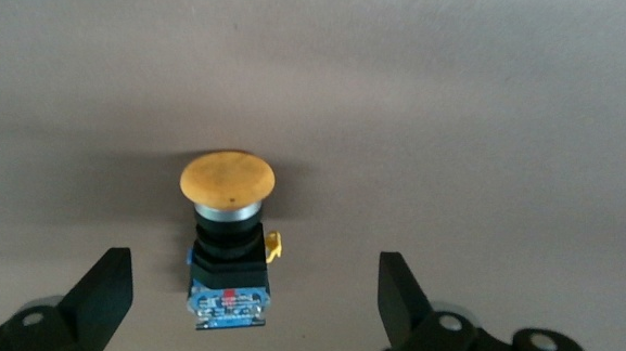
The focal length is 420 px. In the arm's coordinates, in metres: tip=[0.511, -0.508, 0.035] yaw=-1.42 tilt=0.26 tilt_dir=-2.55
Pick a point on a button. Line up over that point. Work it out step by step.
Button: at (227, 250)
Where the gripper would land: (253, 247)
Offset right in the picture ≈ -0.011 m
Offset up in the picture ≈ 0.002 m
Picture right, in the arm's axes = (cos(yaw), sin(yaw)) = (cos(-1.42), sin(-1.42)) = (0.150, -0.989)
Picture up, in the arm's axes = (-sin(yaw), cos(yaw)) = (0.989, 0.150)
Move = offset right * picture right + offset up * picture up = -0.011 * (0.150, -0.989) + 0.002 * (0.989, 0.150) = (0.000, 0.011) m
Target = tip + move = (0.511, -0.508) + (0.000, 0.011) = (0.511, -0.497) m
Distance to move = sqrt(0.000^2 + 0.011^2) = 0.011 m
Lined up to begin with (within 0.02 m)? 0.011 < 0.02, so yes
